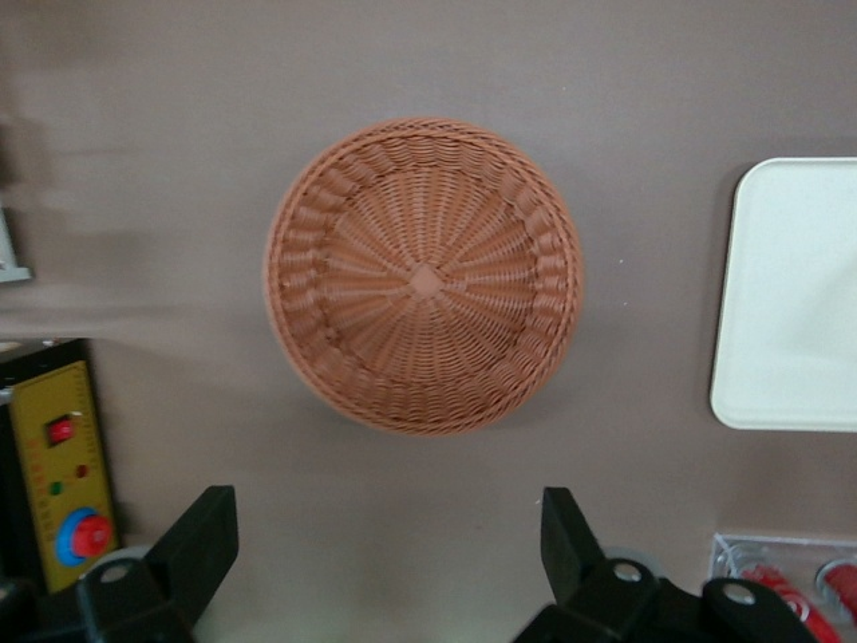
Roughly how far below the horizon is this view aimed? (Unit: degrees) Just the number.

78

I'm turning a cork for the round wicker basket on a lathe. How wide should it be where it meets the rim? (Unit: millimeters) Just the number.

275

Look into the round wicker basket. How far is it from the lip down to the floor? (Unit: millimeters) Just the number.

49

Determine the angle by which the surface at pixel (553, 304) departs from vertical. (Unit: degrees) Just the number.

31

